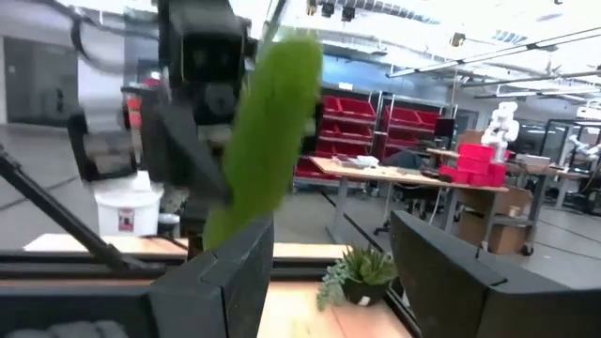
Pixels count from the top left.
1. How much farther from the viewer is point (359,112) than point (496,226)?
1.32 m
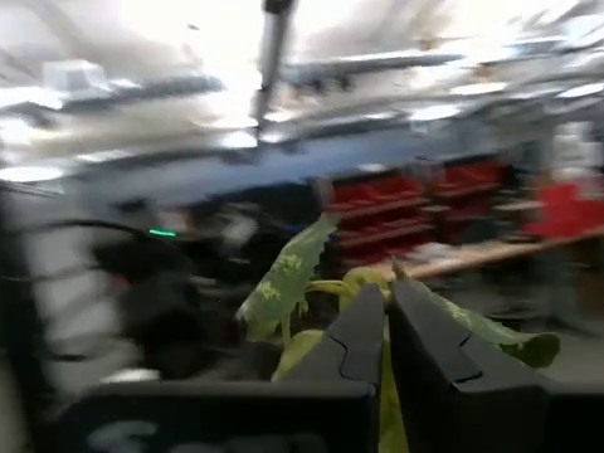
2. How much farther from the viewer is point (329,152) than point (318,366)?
4.75 m
